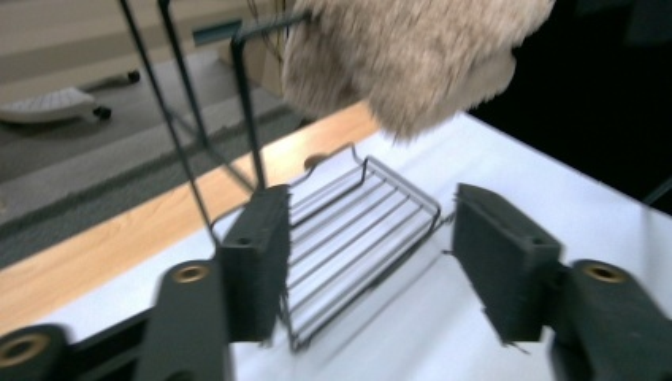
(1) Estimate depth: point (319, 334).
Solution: 11.8 in
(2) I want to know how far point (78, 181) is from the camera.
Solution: 47.7 in
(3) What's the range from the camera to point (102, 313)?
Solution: 11.8 in
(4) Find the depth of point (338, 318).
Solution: 12.2 in
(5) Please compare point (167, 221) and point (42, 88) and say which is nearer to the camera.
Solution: point (167, 221)
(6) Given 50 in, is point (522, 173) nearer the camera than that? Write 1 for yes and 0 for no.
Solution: 1
